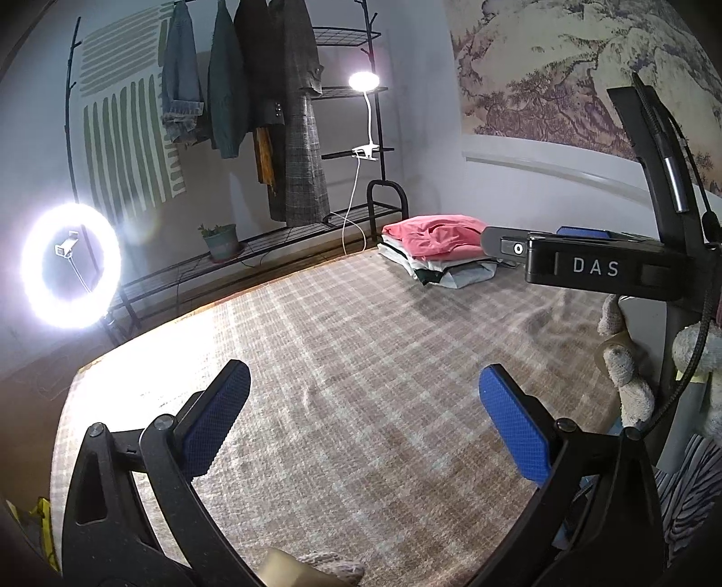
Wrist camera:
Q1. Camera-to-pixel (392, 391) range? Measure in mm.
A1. Roughly 308 mm.

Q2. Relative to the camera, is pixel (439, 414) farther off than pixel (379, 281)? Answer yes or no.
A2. No.

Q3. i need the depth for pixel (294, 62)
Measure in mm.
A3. Roughly 689 mm.

